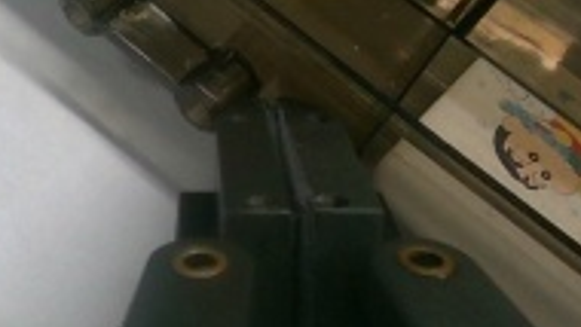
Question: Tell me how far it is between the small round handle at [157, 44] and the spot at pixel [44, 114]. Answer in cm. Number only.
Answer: 2.9

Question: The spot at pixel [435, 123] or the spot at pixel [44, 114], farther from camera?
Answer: spot at pixel [44, 114]

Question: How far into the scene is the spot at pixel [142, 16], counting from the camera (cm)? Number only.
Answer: 9.7

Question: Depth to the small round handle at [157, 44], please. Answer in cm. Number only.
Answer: 9.7

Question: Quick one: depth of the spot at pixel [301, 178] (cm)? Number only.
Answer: 8.0

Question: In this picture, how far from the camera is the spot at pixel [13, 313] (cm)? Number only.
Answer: 9.6

